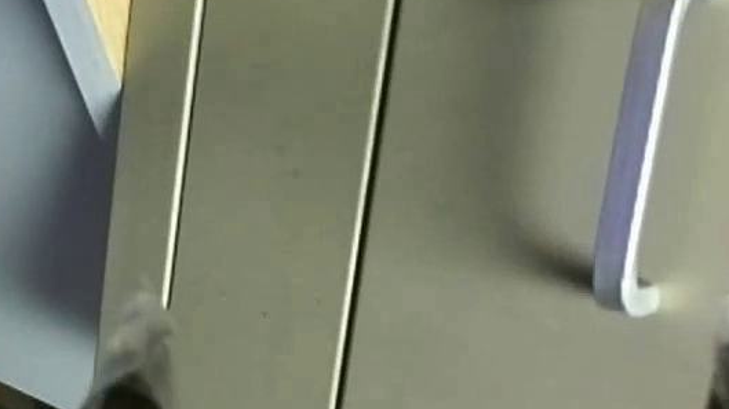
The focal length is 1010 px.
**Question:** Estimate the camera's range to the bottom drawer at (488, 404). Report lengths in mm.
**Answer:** about 321 mm

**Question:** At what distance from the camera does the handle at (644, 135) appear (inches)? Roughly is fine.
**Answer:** about 10 in

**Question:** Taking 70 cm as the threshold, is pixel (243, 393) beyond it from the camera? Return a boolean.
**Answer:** false

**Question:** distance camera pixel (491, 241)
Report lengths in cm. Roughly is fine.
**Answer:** about 32 cm

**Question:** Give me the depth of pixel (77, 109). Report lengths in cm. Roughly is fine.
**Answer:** about 44 cm

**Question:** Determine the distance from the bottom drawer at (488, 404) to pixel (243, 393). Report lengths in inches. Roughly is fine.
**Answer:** about 4 in

